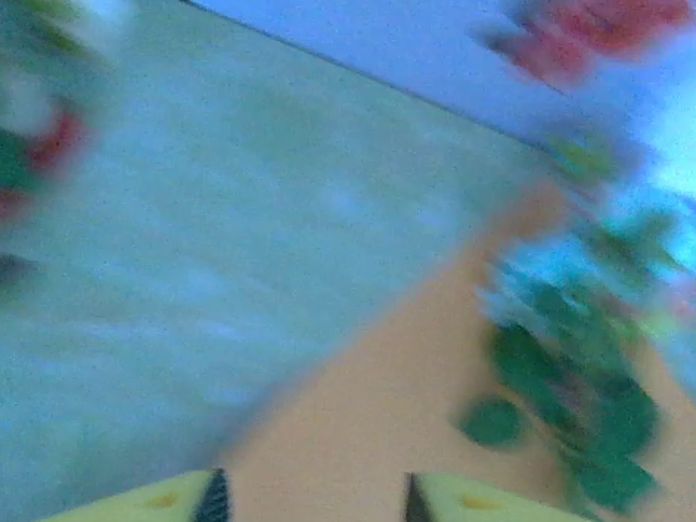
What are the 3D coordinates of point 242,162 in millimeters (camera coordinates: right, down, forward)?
(-58, -53, 315)

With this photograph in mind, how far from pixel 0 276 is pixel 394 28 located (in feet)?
0.79

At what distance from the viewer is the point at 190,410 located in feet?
0.91

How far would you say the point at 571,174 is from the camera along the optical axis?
0.43 m

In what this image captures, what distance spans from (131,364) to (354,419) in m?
0.12

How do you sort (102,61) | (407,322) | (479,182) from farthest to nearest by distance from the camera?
(479,182)
(407,322)
(102,61)

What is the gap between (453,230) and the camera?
1.220 ft

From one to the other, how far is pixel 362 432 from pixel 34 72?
0.25 meters

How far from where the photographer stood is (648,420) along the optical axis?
387 mm

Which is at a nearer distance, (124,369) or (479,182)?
(124,369)

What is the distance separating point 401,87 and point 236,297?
17.9cm

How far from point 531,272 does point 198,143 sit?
20.1 cm

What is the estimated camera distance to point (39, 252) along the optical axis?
0.26 metres

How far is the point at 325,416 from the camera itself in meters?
0.31

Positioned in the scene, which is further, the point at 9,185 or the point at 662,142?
the point at 662,142

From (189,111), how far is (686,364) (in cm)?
40.3

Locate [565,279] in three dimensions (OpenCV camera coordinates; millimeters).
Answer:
(125, 11, 342)

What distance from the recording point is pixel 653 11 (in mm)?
300

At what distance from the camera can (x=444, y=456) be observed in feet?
1.10

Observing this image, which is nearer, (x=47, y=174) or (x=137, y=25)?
(x=47, y=174)

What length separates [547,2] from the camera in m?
0.30

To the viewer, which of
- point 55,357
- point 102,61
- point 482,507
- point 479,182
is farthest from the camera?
point 479,182

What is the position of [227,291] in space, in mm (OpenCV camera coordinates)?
(-62, 16, 296)
